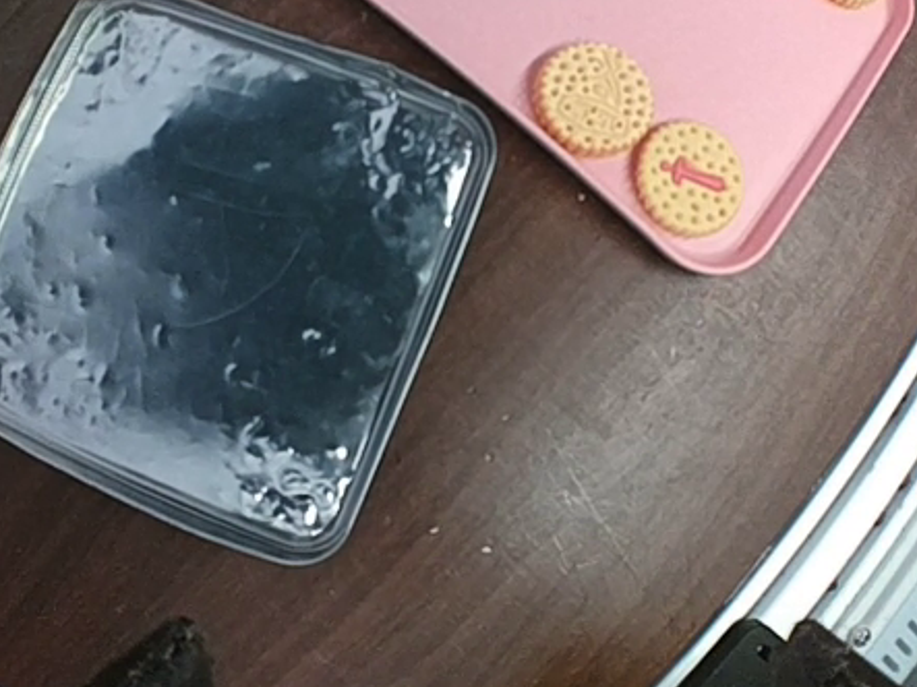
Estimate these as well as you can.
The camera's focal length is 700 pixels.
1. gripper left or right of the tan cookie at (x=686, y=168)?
Left
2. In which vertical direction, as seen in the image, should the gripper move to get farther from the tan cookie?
Down
